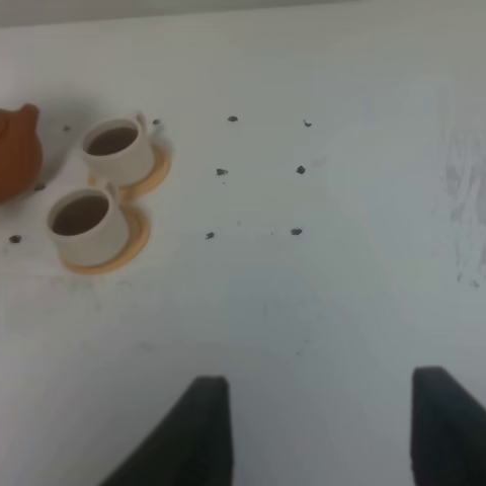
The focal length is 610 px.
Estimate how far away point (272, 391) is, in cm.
39.4
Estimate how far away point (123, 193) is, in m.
0.53
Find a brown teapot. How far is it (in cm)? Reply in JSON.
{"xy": [4, 142], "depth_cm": 48.7}
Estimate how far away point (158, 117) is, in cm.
60.6
